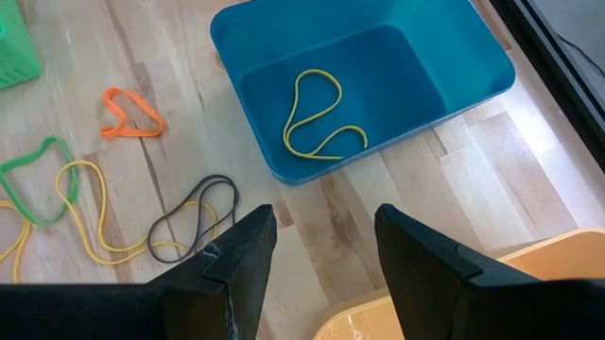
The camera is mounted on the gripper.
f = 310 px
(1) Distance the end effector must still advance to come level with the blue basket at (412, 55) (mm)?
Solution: The forward offset of the blue basket at (412, 55) from the gripper's fingertips along the tool axis is 206 mm.
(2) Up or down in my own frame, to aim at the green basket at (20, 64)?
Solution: In the wrist camera frame, the gripper points at the green basket at (20, 64) by going up.
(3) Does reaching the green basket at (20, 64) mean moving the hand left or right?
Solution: In the photo, the green basket at (20, 64) is found to the left of the gripper.
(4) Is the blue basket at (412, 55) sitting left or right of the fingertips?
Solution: From the hand's current position, the blue basket at (412, 55) is to the right.
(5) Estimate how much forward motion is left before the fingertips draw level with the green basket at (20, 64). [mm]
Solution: Counting only the direction the gripper points, the green basket at (20, 64) is ahead of the jaw tips by 144 mm.
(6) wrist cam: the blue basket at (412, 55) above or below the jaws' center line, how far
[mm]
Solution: Viewed through the wrist-mounted camera, the blue basket at (412, 55) is displaced vertically from the gripper's boresight by 53 mm up.
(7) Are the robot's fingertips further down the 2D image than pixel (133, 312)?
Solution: No.
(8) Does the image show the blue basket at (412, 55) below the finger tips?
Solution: No.
